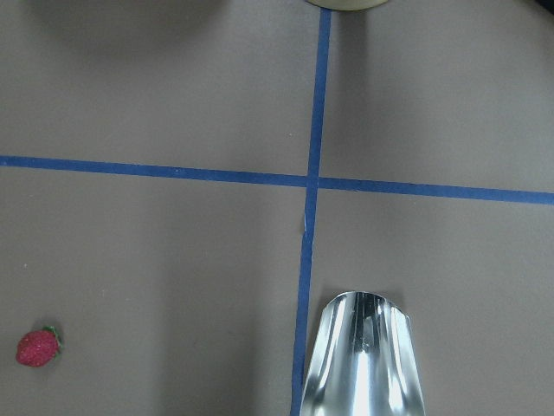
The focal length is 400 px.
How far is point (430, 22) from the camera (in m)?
0.35
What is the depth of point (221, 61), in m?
0.36
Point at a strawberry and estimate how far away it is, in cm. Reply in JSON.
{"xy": [39, 347], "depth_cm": 33.7}
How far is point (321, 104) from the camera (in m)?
0.36
